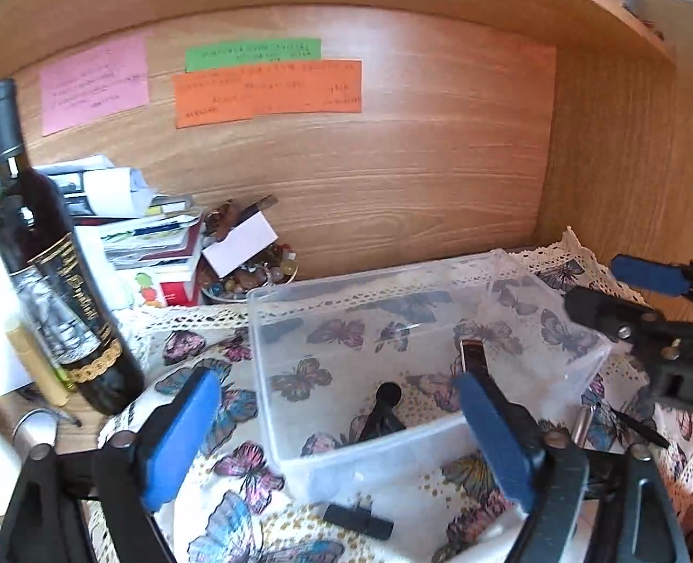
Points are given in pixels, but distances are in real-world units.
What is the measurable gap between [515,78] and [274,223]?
0.39 metres

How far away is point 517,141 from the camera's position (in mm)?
413

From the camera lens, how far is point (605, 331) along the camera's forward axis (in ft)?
0.37

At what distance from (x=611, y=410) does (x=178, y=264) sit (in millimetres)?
429

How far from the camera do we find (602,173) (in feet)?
1.11

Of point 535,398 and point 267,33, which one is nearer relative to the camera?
point 535,398

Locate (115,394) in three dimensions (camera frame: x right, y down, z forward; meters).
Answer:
(-0.202, 0.099, 0.226)

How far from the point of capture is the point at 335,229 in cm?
41.7

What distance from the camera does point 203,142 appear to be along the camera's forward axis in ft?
1.04

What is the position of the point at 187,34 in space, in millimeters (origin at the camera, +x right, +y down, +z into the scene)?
(-164, -257, 243)

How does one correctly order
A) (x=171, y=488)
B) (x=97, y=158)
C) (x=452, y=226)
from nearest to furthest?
1. (x=171, y=488)
2. (x=97, y=158)
3. (x=452, y=226)

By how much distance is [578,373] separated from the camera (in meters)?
0.20

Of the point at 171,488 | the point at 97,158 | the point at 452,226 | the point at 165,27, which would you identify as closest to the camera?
the point at 171,488

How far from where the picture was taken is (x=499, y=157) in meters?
0.42

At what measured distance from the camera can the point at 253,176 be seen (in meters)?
0.35

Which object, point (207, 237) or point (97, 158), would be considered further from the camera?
point (207, 237)

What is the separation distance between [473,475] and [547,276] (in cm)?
32.4

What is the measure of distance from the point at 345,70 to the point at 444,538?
432mm

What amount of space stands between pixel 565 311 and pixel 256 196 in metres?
0.33

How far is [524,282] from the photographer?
0.29m

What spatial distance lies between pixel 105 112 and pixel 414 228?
16.57 inches

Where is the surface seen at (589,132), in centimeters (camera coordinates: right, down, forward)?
(34.6, -21.1, 34.0)

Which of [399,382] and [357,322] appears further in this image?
[357,322]
